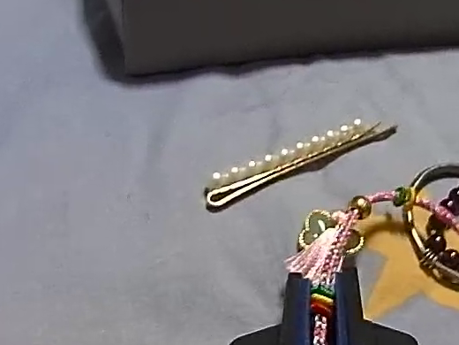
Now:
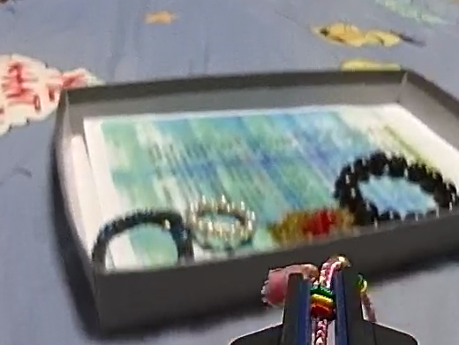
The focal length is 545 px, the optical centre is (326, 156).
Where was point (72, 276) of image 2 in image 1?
[99, 36]
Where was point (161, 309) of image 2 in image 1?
[198, 43]
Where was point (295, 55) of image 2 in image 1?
out of view
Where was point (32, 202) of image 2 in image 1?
out of view
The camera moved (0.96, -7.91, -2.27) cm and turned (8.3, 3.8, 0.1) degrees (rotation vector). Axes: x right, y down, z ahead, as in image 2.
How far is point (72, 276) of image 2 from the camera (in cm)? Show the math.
In image 1: (99, 36)
Lens distortion: too large to triangulate
Estimated depth ≈ 23.7 cm
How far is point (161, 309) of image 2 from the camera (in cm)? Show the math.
In image 1: (198, 43)
Lens distortion: too large to triangulate
Estimated depth ≈ 22.1 cm
